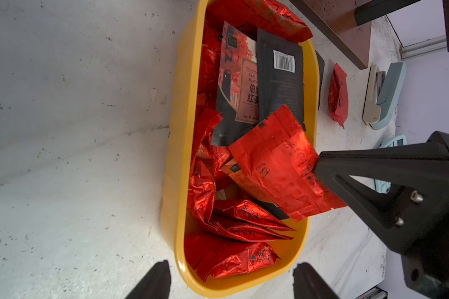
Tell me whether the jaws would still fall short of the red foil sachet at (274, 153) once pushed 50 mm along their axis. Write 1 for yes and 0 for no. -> 1
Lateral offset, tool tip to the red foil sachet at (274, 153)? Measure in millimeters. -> Close to 31 mm right.
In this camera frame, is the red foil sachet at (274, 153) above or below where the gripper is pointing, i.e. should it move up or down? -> I'd say up.
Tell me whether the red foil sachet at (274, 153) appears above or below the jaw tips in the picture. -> The red foil sachet at (274, 153) appears above the jaw tips in the picture.
